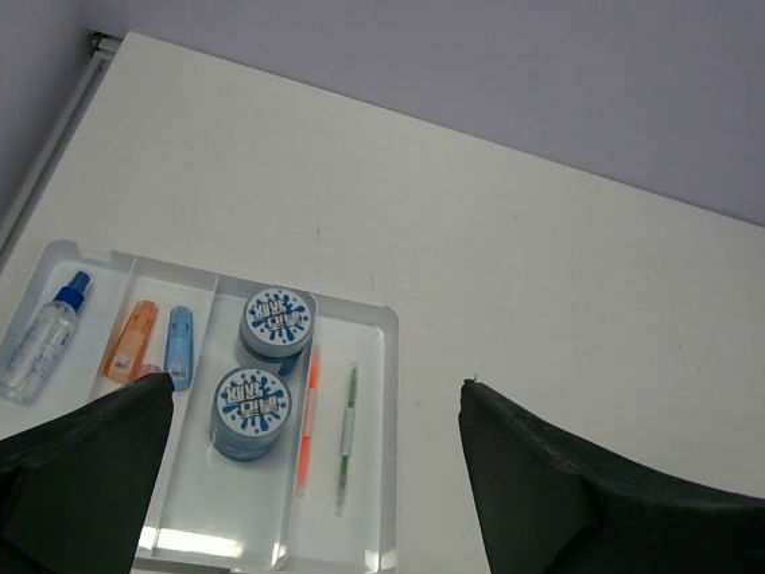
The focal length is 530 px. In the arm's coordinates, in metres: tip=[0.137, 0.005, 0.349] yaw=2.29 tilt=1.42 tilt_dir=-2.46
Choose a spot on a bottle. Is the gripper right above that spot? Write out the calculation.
Bottle: pixel (35, 356)
Going straight down, the gripper lands at: (214, 552)
Gap right in the image ≈ -0.175 m
Gap up in the image ≈ 0.149 m
Image right, in the arm's axes = (cos(yaw), sin(yaw)) = (cos(2.29), sin(2.29)) = (-0.659, 0.752)
Image up, in the arm's axes = (-sin(yaw), cos(yaw)) = (-0.752, -0.659)
Move = gap right × image right + gap up × image up = -0.175 × (-0.659, 0.752) + 0.149 × (-0.752, -0.659) = (0.003, -0.230) m
Goal = tip + move = (0.137, 0.005) + (0.003, -0.230) = (0.140, -0.225) m
Distance to move = √(0.003² + (-0.230)²) = 0.230 m
Lined up (within 0.02 m)? 0.230 ≥ 0.02, so no
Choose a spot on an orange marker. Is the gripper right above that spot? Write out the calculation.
Orange marker: pixel (317, 356)
Going straight down, the gripper lands at: (214, 552)
Gap right in the image ≈ 0.079 m
Gap up in the image ≈ 0.191 m
Image right, in the arm's axes = (cos(yaw), sin(yaw)) = (cos(2.29), sin(2.29)) = (-0.659, 0.752)
Image up, in the arm's axes = (-sin(yaw), cos(yaw)) = (-0.752, -0.659)
Move = gap right × image right + gap up × image up = 0.079 × (-0.659, 0.752) + 0.191 × (-0.752, -0.659) = (-0.196, -0.066) m
Goal = tip + move = (0.137, 0.005) + (-0.196, -0.066) = (-0.059, -0.061) m
Distance to move = √((-0.196)² + (-0.066)²) = 0.207 m
Lined up (within 0.02 m)? 0.207 ≥ 0.02, so no
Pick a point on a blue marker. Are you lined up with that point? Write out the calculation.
Blue marker: pixel (179, 342)
Going straight down, the gripper lands at: (214, 552)
Gap right in the image ≈ -0.056 m
Gap up in the image ≈ 0.178 m
Image right, in the arm's axes = (cos(yaw), sin(yaw)) = (cos(2.29), sin(2.29)) = (-0.659, 0.752)
Image up, in the arm's axes = (-sin(yaw), cos(yaw)) = (-0.752, -0.659)
Move = gap right × image right + gap up × image up = -0.056 × (-0.659, 0.752) + 0.178 × (-0.752, -0.659) = (-0.097, -0.159) m
Goal = tip + move = (0.137, 0.005) + (-0.097, -0.159) = (0.040, -0.154) m
Distance to move = √((-0.097)² + (-0.159)²) = 0.186 m
Lined up (within 0.02 m)? 0.186 ≥ 0.02, so no
